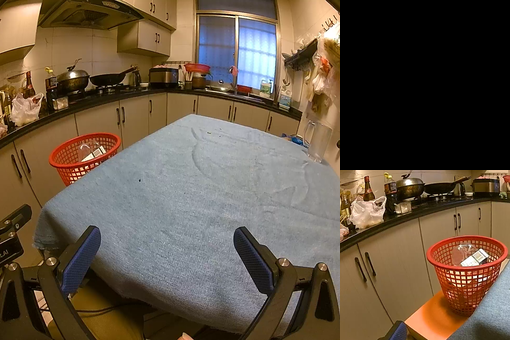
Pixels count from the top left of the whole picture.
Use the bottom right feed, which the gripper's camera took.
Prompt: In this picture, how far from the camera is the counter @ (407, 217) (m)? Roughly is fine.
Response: Somewhere near 0.79 m.

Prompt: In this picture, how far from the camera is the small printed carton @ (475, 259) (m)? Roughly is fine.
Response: Somewhere near 0.38 m.

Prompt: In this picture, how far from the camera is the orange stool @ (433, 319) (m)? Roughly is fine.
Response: Somewhere near 0.39 m.

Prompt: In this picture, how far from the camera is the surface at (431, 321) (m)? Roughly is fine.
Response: Somewhere near 0.39 m.

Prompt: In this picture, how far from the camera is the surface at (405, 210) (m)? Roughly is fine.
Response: Somewhere near 0.83 m.

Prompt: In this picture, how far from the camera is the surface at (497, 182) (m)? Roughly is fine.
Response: Somewhere near 1.48 m.

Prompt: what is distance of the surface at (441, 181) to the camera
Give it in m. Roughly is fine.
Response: Somewhere near 1.66 m.

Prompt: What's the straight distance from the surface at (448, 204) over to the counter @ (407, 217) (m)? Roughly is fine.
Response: About 0.37 m, straight-line.

